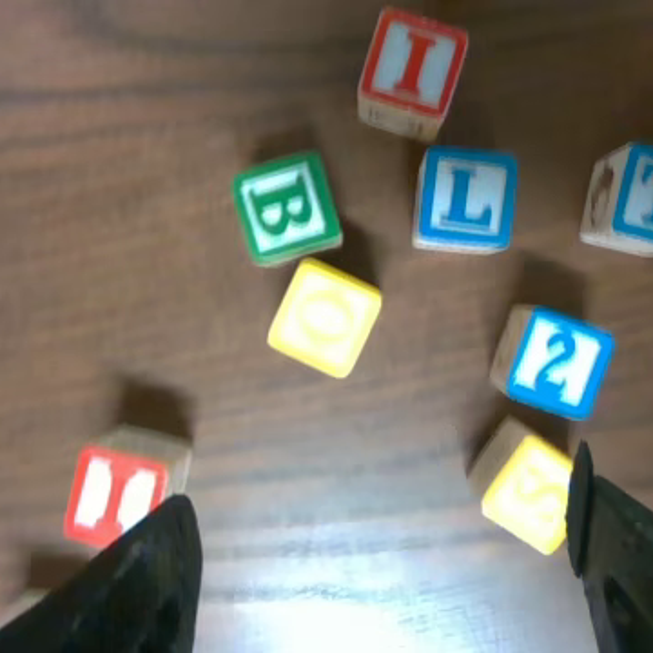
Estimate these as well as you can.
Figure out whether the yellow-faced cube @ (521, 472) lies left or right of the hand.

right

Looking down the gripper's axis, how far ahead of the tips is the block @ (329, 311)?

0.104 meters

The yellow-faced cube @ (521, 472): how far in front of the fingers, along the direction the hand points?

0.086 meters

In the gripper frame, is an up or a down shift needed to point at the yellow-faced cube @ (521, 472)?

down

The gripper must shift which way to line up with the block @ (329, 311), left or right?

left

